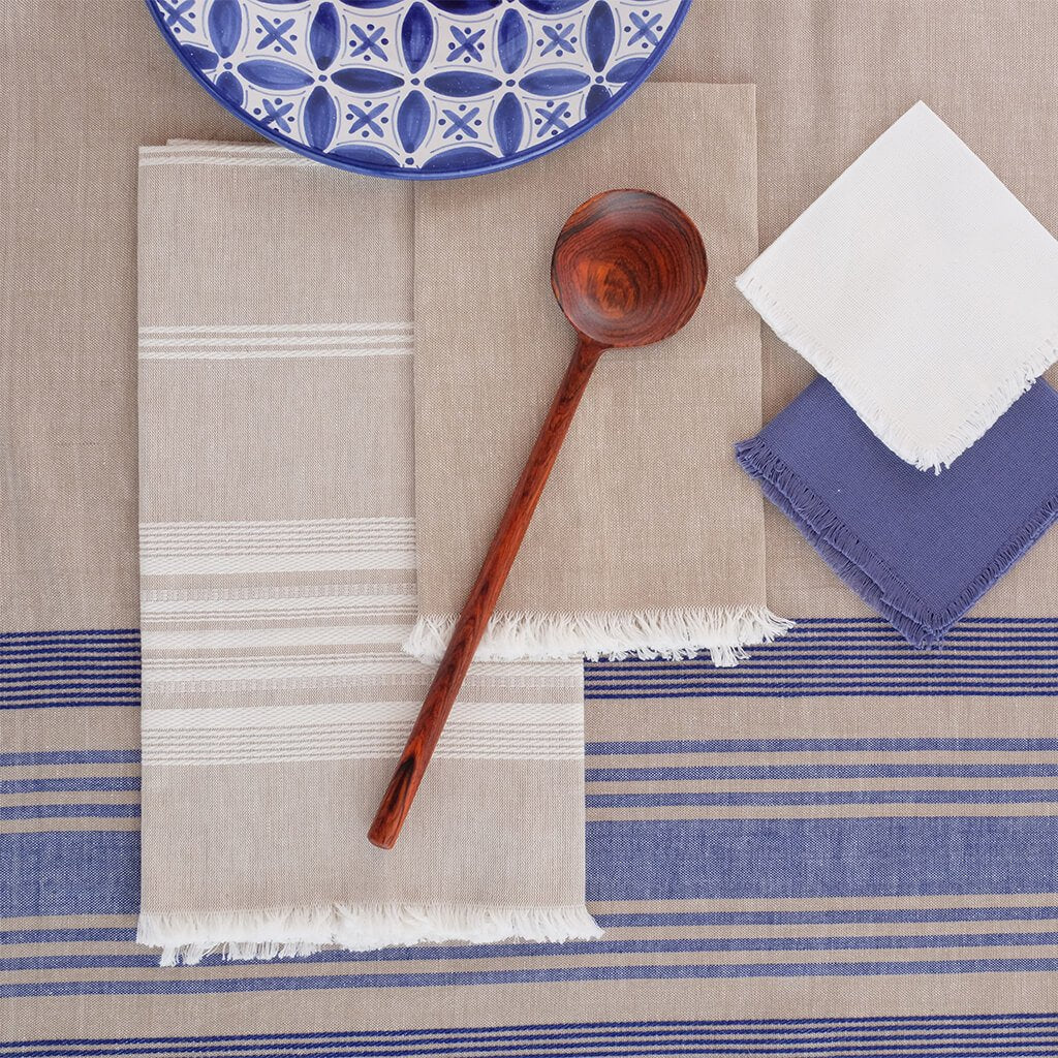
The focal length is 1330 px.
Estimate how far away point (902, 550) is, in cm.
65.2
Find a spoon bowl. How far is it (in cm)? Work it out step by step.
Position in the image: (628, 269)
Endpoints: (602, 346), (654, 194)
Apparent size = √((654 − 602)² + (346 − 194)²) = 161 px
Real size ≈ 7.6 cm
Depth = focal length × real size ÷ apparent size = 1330 × 7.6 ÷ 161 = 62.8 cm
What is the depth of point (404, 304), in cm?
64.4
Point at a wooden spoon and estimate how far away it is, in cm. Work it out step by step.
Position in the image: (605, 307)
Endpoints: (378, 841), (658, 195)
Apparent size = √((658 − 378)² + (841 − 195)²) = 704 px
Real size ≈ 33.4 cm
Depth = focal length × real size ÷ apparent size = 1330 × 33.4 ÷ 704 = 63.1 cm
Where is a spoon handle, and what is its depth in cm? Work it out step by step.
Position in the image: (481, 599)
Endpoints: (376, 844), (591, 345)
Apparent size = √((591 − 376)² + (844 − 345)²) = 543 px
Real size ≈ 25.5 cm
Depth = focal length × real size ÷ apparent size = 1330 × 25.5 ÷ 543 = 62.5 cm
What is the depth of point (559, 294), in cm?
62.9
